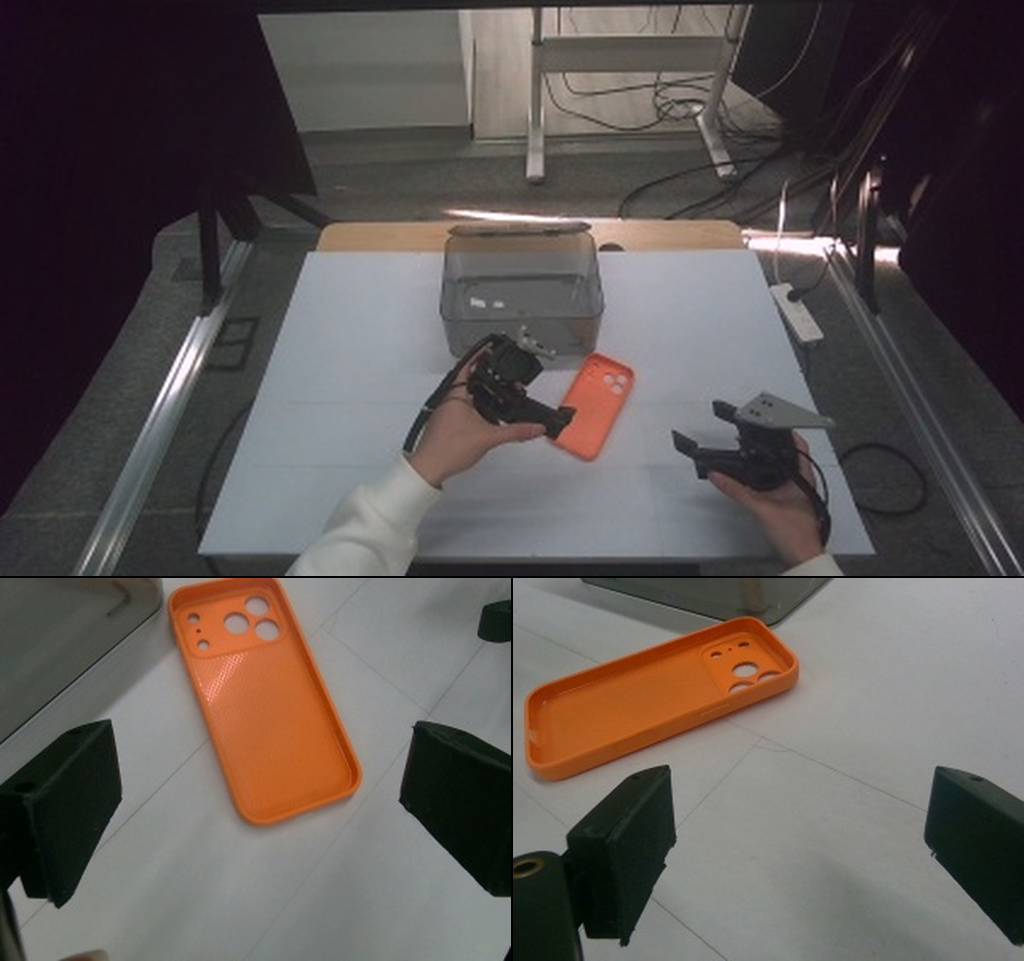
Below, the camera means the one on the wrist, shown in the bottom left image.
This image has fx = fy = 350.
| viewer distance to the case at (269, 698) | 21 cm |
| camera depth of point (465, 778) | 8 cm |
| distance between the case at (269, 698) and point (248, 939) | 14 cm |
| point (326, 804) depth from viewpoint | 20 cm |
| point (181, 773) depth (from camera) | 19 cm |
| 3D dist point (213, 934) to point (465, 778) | 14 cm |
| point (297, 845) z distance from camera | 19 cm |
